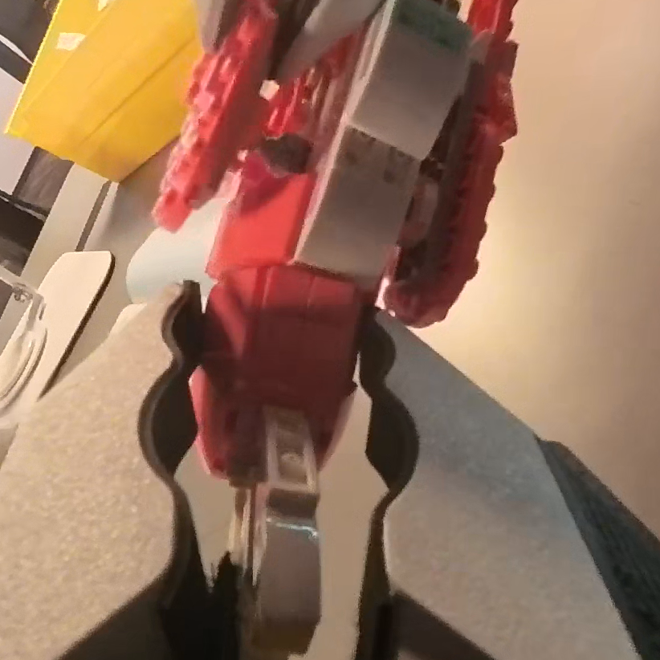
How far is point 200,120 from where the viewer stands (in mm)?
120

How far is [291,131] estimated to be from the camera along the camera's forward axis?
0.422ft

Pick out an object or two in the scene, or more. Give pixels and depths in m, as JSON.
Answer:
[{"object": "yellow bin", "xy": [117, 64], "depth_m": 0.469}]

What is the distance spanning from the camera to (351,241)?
0.12m

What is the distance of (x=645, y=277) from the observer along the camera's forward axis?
0.18 metres

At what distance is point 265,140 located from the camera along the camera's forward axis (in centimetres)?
12.7

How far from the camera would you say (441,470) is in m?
0.09

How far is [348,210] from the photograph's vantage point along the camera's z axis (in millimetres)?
117

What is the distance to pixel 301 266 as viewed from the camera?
119 mm
